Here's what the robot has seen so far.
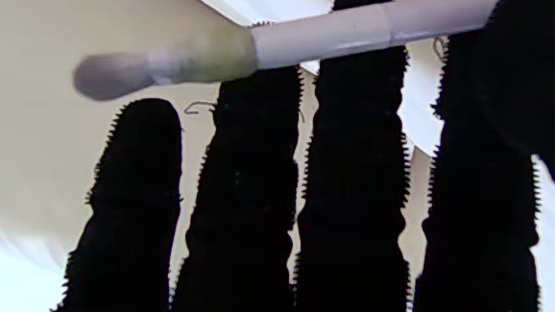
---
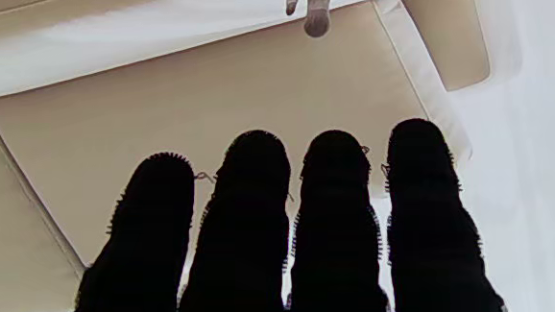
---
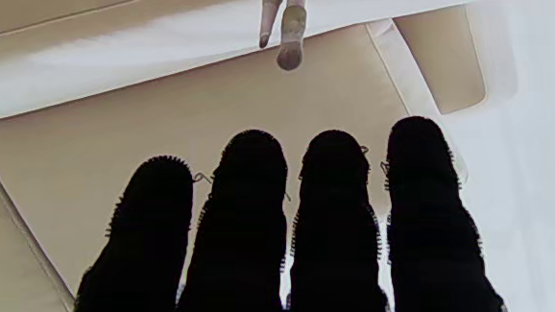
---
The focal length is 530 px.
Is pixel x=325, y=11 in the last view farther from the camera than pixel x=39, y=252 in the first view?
yes
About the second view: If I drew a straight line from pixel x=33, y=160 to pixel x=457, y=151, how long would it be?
approximately 44.9 cm
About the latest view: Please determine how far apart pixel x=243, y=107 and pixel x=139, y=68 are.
approximately 11.0 cm
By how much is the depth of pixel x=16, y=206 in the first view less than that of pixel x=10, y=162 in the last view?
13.8 cm
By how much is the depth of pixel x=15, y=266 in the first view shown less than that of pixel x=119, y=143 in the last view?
13.6 cm
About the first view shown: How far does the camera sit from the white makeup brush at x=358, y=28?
approximately 10.5 cm
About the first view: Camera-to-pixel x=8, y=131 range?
approximately 37.9 cm
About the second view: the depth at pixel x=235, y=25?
approximately 54.2 cm
